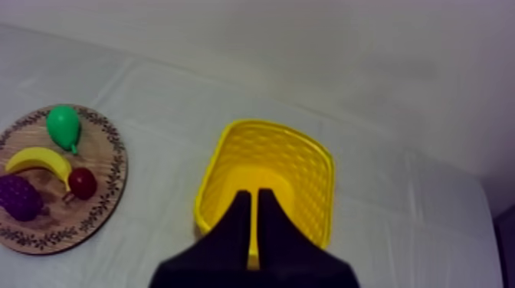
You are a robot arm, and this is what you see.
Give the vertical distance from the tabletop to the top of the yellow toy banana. about 3.4 centimetres
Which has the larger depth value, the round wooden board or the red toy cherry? the round wooden board
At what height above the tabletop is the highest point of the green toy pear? about 5.9 centimetres
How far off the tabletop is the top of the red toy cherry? about 4.3 centimetres
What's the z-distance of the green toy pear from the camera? about 42.2 centimetres
